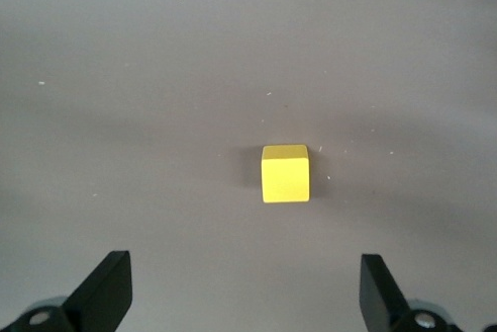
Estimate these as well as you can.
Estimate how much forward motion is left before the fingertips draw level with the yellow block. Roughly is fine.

Something like 0.24 metres.

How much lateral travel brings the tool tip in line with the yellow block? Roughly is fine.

For the yellow block: 0.02 metres to the right.

